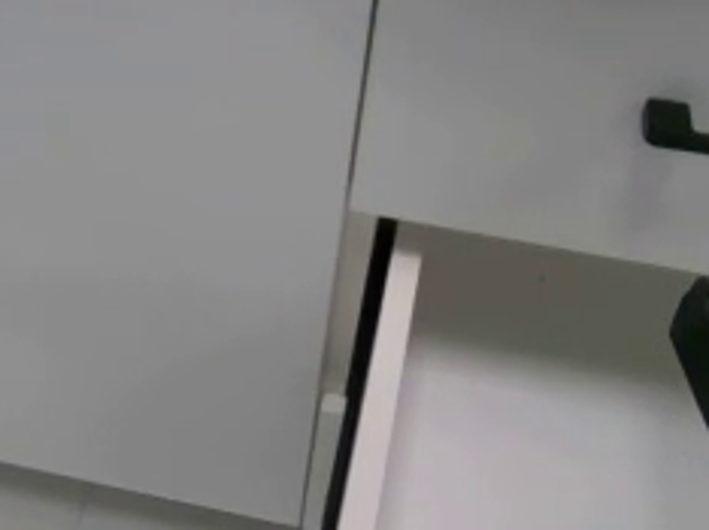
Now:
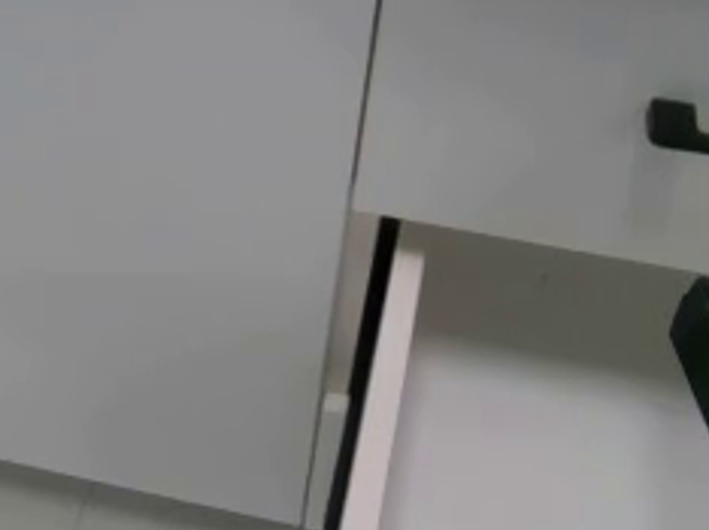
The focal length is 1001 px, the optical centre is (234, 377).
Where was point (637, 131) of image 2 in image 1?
[632, 131]
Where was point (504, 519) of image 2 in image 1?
[502, 518]
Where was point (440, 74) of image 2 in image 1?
[437, 74]
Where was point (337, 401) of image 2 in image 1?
[335, 402]
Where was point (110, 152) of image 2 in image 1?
[108, 154]
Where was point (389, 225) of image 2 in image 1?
[386, 226]
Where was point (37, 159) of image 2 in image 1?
[35, 160]
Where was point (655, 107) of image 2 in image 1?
[651, 107]
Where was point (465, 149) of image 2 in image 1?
[461, 150]
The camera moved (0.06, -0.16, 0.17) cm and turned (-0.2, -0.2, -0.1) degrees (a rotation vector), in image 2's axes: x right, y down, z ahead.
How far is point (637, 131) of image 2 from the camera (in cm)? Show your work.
In image 1: (632, 131)
Lens distortion: small
Corrected for the turn = (632, 131) rotated by (0.2, 0.2, 0.1) degrees = (637, 128)
Shift in y = 128 - 131 = -3 px, too small to triangulate
Estimated depth: about 49.5 cm
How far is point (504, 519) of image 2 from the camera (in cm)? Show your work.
In image 1: (502, 518)
Lens distortion: small
Corrected for the turn = (502, 518) rotated by (0.2, 0.2, 0.1) degrees = (505, 515)
Shift in y = 515 - 519 = -4 px, too small to triangulate
Estimated depth: about 66.5 cm
